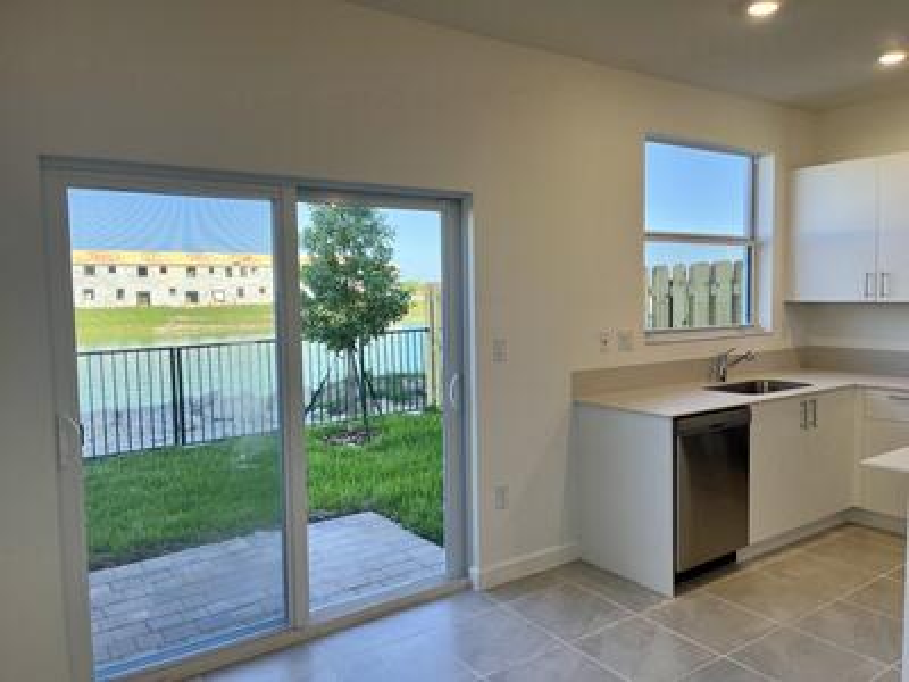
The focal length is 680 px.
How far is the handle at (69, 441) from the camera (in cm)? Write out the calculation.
Edge pixels: (65, 413), (65, 467)
Physical span ≈ 19.2 cm
Apparent span = 467 − 413 = 54 px
Distance = focal length × physical span ÷ apparent span = 680 × 19.2 ÷ 54 = 241.8 cm
